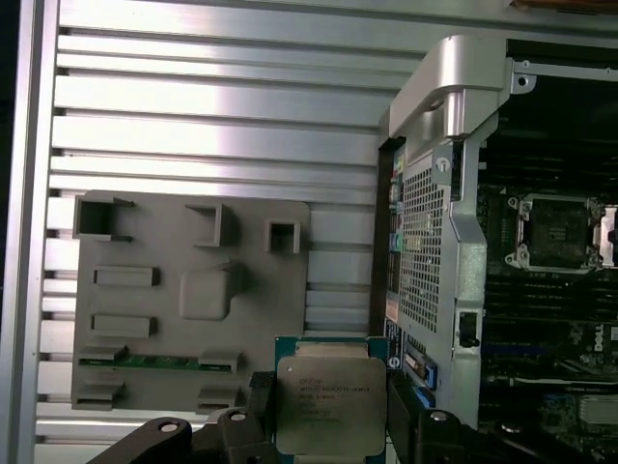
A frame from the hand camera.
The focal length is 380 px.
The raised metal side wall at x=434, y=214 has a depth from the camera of 256 mm.
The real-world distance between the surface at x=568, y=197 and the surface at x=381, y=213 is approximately 185 mm.
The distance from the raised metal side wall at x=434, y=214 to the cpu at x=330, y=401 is 154 mm.
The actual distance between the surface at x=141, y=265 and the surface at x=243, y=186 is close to 124 mm.
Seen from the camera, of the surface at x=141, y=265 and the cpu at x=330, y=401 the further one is the surface at x=141, y=265.
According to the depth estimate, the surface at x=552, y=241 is 370 mm from the camera.
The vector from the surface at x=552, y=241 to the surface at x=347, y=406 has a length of 322 mm.
